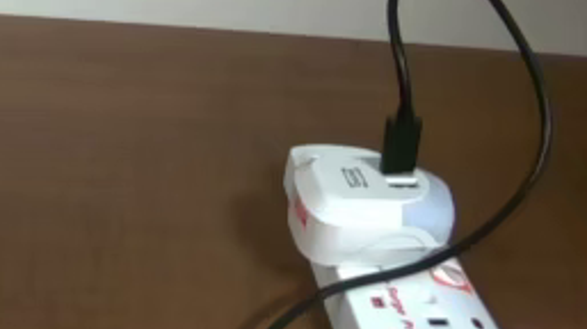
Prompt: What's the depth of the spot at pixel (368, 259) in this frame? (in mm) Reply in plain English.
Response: The z-distance from the camera to the spot at pixel (368, 259) is 354 mm.

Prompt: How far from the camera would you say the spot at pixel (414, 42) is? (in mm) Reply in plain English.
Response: From the viewpoint of this photo, the spot at pixel (414, 42) is 662 mm away.

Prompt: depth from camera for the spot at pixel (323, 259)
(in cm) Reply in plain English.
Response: Seen from the camera, the spot at pixel (323, 259) lies at a depth of 35.3 cm.

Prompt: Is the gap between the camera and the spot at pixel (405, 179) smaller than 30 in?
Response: yes

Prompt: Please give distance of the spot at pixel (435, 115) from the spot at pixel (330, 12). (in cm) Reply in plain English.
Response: Going straight from the spot at pixel (435, 115) to the spot at pixel (330, 12) covers 13.7 cm.

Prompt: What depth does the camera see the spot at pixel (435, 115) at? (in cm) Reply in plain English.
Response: Relative to the camera, the spot at pixel (435, 115) sits at a depth of 55.6 cm.

